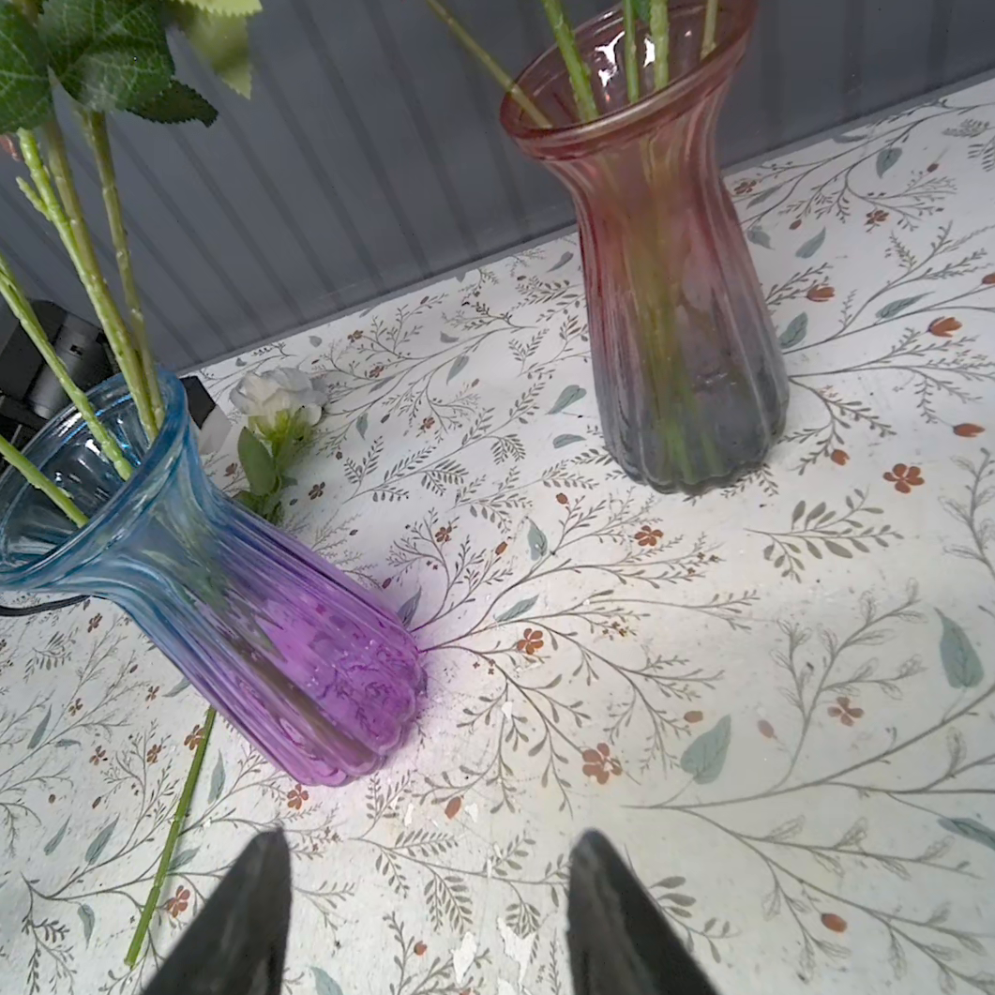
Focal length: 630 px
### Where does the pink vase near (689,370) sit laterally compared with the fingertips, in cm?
Right: 13.1 cm.

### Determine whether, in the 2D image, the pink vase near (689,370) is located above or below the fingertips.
Above.

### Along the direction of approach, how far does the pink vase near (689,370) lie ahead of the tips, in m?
Around 0.240 m.

